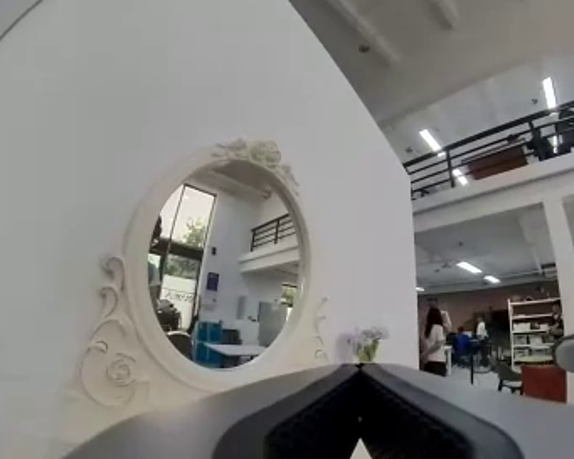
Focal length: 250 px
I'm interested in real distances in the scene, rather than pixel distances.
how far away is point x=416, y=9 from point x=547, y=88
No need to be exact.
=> approx. 10 feet
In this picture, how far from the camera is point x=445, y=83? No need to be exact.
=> approx. 13 feet
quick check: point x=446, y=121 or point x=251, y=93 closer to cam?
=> point x=251, y=93
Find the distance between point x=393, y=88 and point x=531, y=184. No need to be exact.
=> approx. 11 feet
